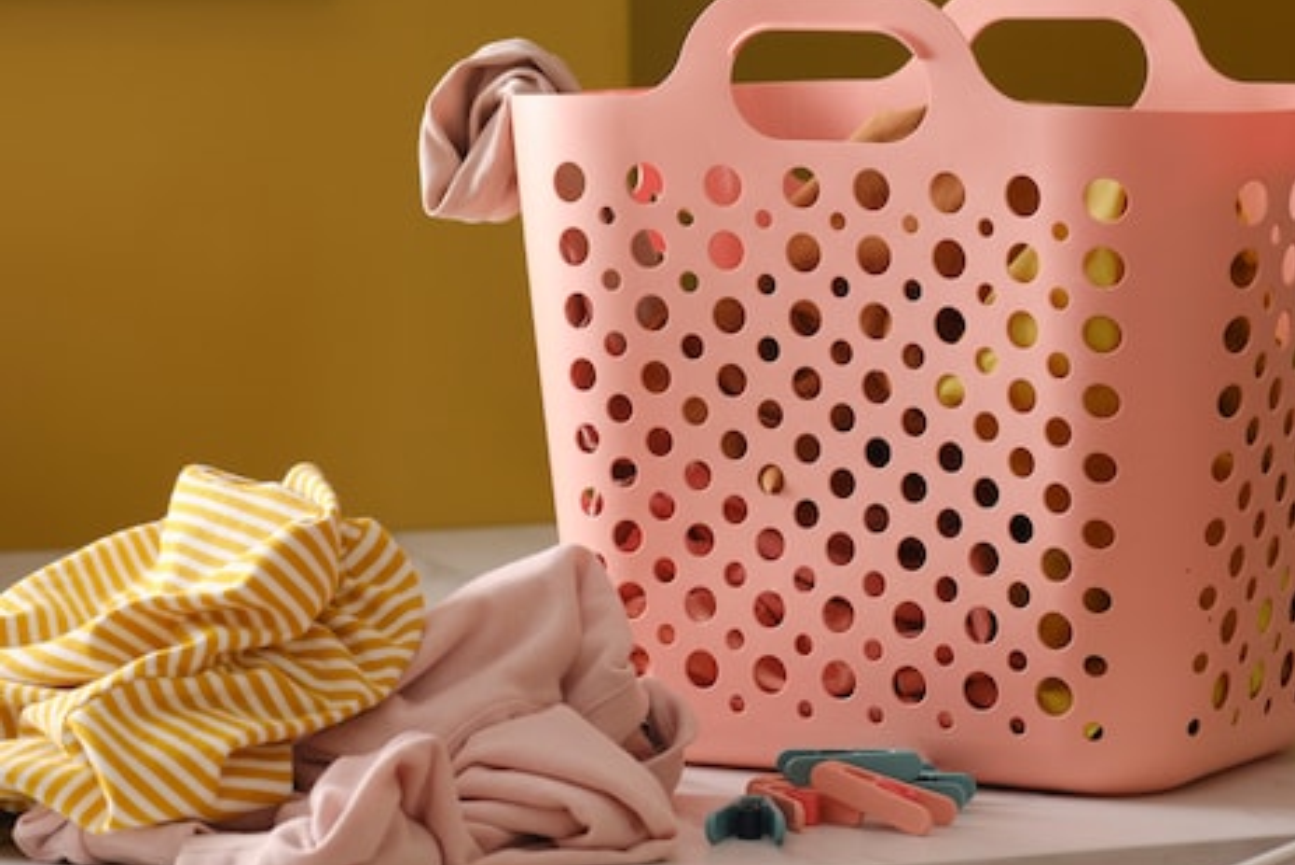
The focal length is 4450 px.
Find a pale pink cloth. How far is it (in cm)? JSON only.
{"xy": [457, 754], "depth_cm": 233.2}
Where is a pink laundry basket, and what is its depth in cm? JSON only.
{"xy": [957, 387], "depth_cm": 245.4}
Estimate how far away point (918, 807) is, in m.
2.359
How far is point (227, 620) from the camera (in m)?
2.322
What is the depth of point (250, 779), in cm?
230.0
